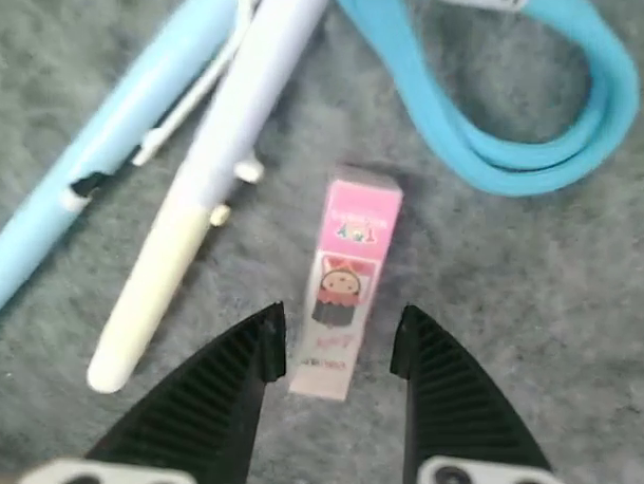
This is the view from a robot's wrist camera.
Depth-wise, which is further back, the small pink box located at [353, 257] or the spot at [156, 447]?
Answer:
small pink box located at [353, 257]
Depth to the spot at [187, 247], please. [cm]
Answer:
11.9
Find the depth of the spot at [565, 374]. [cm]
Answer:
14.5
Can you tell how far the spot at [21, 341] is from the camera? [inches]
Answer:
5.4
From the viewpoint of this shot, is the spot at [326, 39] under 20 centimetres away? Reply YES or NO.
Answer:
YES
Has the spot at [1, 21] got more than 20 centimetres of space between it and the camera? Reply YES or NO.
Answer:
NO
